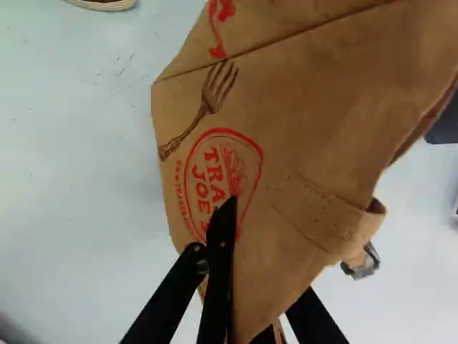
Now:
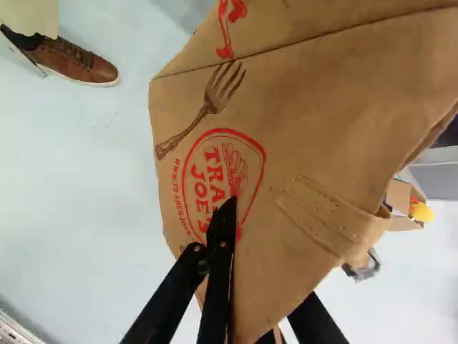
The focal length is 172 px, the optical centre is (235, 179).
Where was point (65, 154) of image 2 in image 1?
[52, 113]
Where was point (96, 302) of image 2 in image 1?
[106, 320]
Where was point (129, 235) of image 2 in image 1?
[147, 235]
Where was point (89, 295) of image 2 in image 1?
[95, 311]
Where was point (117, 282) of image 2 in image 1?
[132, 295]
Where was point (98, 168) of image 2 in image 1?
[101, 136]
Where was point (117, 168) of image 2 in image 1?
[128, 139]
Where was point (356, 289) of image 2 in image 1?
[418, 306]
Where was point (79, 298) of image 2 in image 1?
[83, 315]
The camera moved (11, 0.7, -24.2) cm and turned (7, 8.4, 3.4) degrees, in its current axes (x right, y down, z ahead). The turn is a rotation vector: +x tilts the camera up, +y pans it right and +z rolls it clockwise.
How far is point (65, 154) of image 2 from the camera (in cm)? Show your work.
In image 1: (52, 113)
Lens distortion: too large to triangulate
Depth ≈ 54.6 cm
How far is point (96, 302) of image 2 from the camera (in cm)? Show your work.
In image 1: (106, 320)
Lens distortion: small
With the camera's turn undone = (106, 320) rotated by (-7, -8.4, -3.4) degrees = (51, 396)
Shift in y = 396 - 302 = 94 px
Pixels from centre = 396 - 179 = 217 px
Depth = (focal length × move down - pixels from centre × move ahead) / shift = (172 × 0.7 - 217 × (-24.2)) / 94 = (120.4 - (-5251.4)) / 94 = 5371.8 / 94 = 57.1 cm
